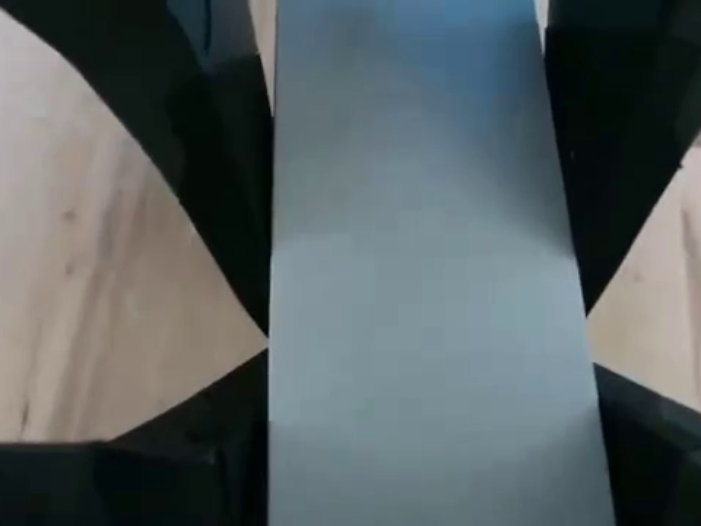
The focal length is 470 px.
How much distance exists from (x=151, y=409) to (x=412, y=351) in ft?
0.29

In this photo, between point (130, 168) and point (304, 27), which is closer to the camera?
point (304, 27)

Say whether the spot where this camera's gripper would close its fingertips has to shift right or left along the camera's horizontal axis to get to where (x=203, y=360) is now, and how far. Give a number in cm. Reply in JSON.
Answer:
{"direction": "left", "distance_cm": 5.2}

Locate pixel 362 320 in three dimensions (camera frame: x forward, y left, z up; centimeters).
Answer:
(7.1, -0.2, -0.9)

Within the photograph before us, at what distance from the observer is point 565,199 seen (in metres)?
0.08

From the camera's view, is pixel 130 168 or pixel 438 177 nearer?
pixel 438 177

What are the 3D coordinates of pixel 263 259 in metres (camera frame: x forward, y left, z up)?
(0.088, 0.016, 0.001)

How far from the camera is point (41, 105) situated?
0.480 feet

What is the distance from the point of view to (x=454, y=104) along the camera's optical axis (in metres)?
0.08

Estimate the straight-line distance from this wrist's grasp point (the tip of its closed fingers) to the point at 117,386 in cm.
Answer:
7.9

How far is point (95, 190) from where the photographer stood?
0.14 metres

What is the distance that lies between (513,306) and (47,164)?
0.14 meters

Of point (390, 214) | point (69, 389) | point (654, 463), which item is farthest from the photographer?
point (69, 389)

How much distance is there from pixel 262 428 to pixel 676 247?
0.15 metres

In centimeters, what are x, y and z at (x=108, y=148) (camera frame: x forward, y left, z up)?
(14.5, 7.4, 3.5)

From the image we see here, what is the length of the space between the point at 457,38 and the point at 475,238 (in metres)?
0.04

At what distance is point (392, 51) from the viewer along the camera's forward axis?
0.08m

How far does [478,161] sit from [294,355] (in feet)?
0.14

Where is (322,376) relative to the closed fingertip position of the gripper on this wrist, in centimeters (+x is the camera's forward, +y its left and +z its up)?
(-4.1, 1.5, 0.4)

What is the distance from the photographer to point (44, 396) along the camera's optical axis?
0.13 m

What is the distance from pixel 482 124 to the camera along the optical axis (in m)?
0.08

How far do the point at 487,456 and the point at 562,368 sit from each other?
0.056 ft

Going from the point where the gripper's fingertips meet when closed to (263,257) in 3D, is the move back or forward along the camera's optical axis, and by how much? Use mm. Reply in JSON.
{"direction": "back", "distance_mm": 21}

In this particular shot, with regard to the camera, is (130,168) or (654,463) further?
(130,168)

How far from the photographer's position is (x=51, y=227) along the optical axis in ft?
0.45

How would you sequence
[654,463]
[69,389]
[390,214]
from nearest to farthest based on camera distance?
[654,463] → [390,214] → [69,389]

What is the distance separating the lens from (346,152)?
79mm
